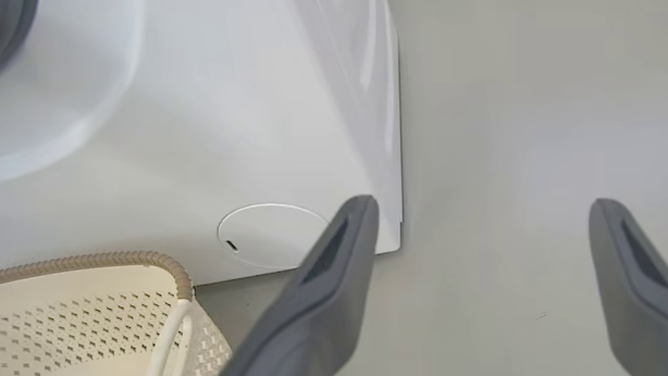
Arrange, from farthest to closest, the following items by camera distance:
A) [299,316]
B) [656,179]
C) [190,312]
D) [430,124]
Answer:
[430,124]
[656,179]
[190,312]
[299,316]

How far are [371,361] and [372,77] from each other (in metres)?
0.276

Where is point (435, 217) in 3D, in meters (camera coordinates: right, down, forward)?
(0.113, 0.034, 0.594)

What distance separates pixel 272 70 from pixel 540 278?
32.0 cm

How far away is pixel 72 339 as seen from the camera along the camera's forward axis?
610 millimetres

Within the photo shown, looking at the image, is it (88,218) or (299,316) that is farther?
(88,218)

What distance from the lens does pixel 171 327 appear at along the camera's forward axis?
1.409ft

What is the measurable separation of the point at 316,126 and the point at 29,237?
0.298 m

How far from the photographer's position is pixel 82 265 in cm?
53.2

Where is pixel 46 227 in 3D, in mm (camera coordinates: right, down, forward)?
(-249, 32, 546)

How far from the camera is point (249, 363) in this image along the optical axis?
0.072 m

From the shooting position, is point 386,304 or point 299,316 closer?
point 299,316

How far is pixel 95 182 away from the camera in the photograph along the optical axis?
1.624 ft

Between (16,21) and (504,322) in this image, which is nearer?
(16,21)

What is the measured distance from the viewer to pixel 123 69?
409mm

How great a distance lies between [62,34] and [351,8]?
22.6 cm

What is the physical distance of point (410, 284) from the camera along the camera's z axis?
0.558 metres

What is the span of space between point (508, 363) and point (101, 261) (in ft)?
1.194

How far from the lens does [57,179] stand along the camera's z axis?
19.46 inches

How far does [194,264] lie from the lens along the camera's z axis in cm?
58.9

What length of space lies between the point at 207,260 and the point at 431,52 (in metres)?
0.425

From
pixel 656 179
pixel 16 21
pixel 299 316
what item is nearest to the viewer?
pixel 299 316

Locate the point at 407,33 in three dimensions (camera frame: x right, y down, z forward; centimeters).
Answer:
(11.3, -24.5, 82.6)
